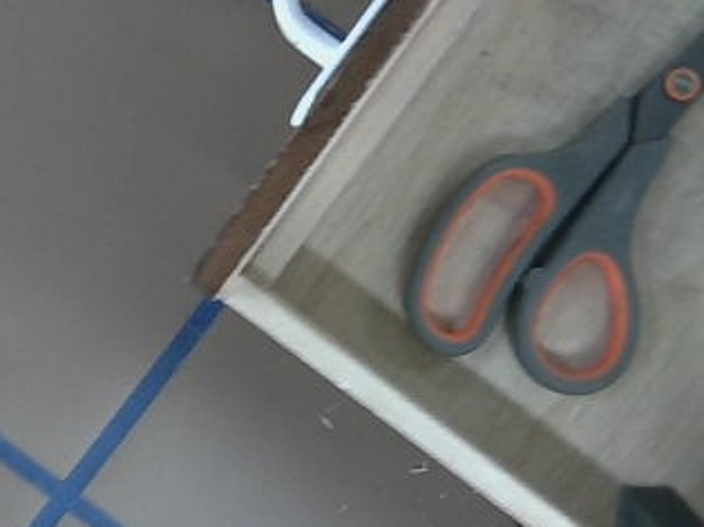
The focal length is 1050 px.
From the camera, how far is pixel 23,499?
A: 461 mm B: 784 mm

A

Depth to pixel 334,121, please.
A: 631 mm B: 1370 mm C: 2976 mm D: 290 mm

D

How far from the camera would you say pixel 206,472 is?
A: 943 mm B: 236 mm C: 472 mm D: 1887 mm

C

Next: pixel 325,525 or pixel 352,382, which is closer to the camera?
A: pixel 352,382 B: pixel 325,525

A

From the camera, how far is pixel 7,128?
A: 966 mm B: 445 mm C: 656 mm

B

